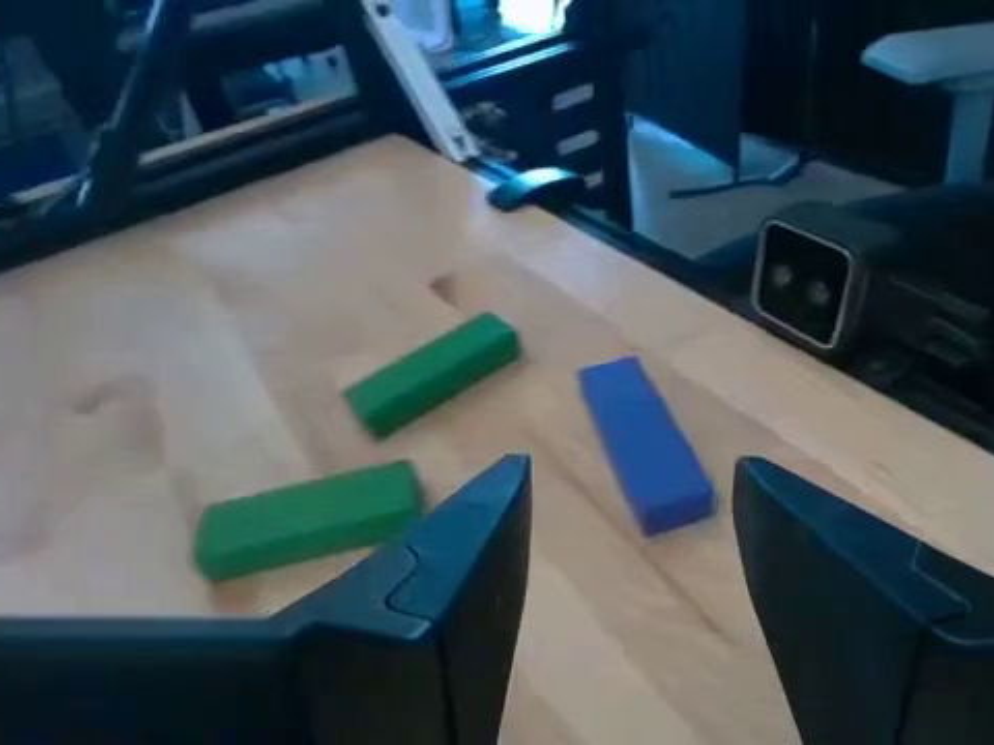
length estimate for the green bar at column 398, row 394 = 0.07 m
farther object (the green bar at column 398, row 394 | the blue block at column 653, row 458) = The green bar
